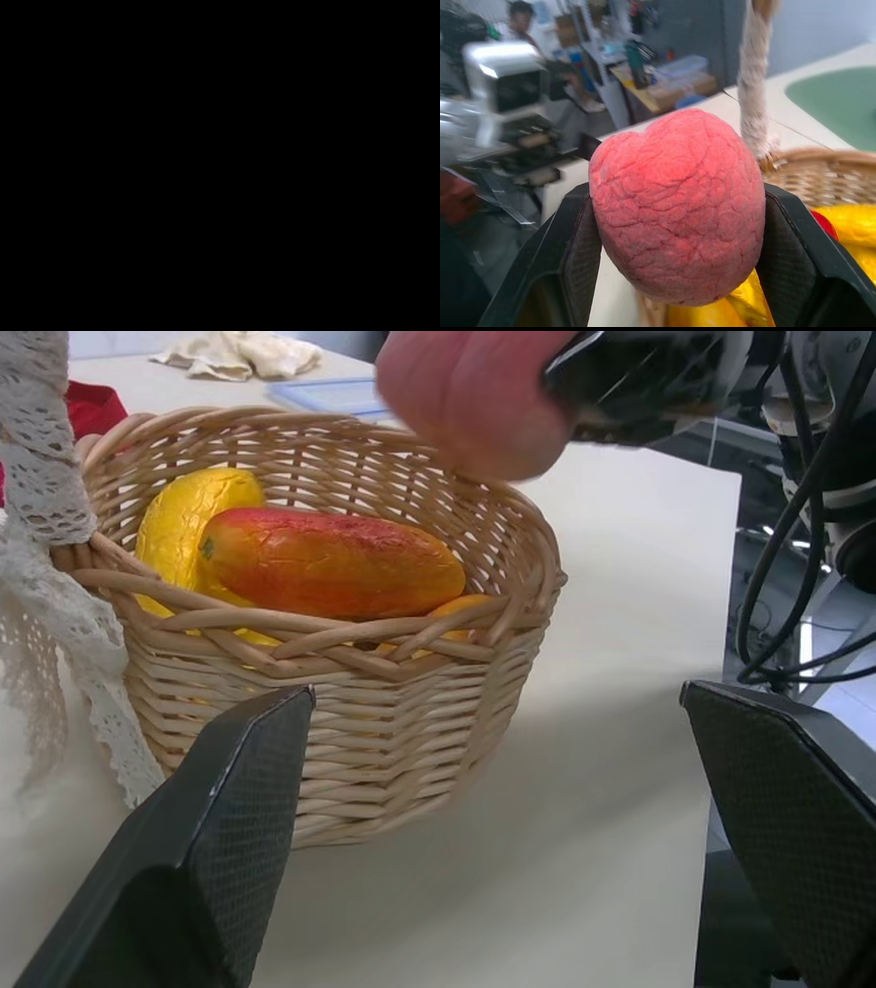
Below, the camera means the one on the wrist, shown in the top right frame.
estimated width of the peach at x=677, y=215: 0.049 m
the peach at x=677, y=215 distance to camera: 0.065 m
